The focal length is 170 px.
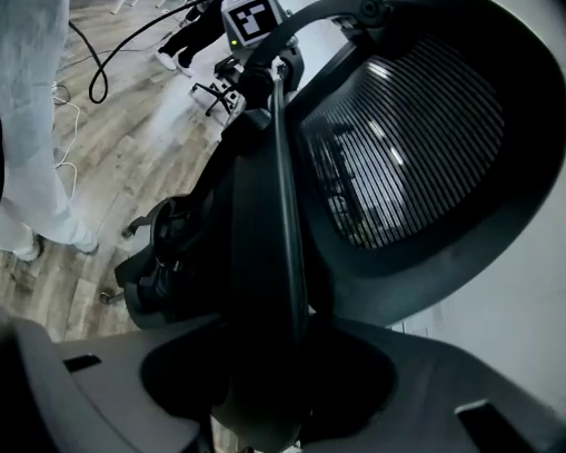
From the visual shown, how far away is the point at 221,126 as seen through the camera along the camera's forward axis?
1.719 meters

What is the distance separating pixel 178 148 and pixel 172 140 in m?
0.080

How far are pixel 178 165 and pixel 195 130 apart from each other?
495 millimetres

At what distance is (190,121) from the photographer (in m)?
1.303

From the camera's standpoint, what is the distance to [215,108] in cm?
168.4

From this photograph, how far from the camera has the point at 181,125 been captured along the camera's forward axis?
1206 mm

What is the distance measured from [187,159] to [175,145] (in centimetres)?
15.6

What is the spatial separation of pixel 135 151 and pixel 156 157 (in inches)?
6.12

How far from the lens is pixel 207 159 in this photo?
1.397m

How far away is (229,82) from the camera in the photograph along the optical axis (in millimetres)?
1376

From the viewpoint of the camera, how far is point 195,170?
4.072ft

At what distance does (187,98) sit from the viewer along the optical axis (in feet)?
4.312

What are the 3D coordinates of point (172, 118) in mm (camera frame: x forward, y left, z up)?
(1126, 933, 947)

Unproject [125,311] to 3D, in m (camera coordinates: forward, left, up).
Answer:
(0.576, 0.786, -0.428)

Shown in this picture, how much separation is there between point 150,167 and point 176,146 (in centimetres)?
33.3

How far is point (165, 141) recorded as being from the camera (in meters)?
1.031

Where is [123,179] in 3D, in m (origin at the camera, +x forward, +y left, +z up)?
(0.725, 0.932, 0.284)
